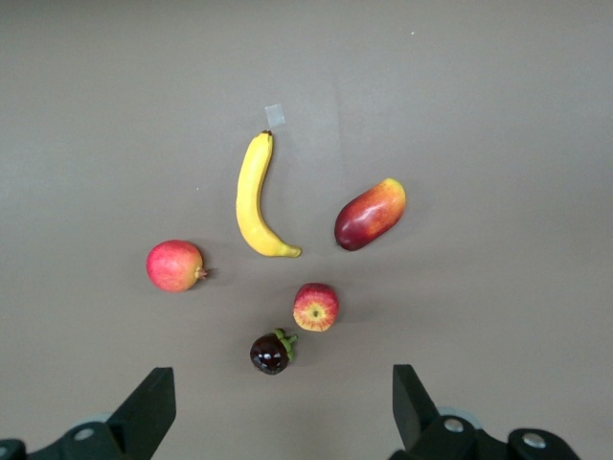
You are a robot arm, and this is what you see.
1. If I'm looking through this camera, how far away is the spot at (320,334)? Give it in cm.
59.5cm.
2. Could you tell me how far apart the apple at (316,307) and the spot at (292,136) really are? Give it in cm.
The distance is about 25.2cm.
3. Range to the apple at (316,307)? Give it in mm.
The camera is 525mm from the apple at (316,307).
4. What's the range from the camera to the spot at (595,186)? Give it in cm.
Close to 54.2cm.
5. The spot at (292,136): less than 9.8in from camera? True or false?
false
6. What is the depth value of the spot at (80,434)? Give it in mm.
Somewhere near 102mm.
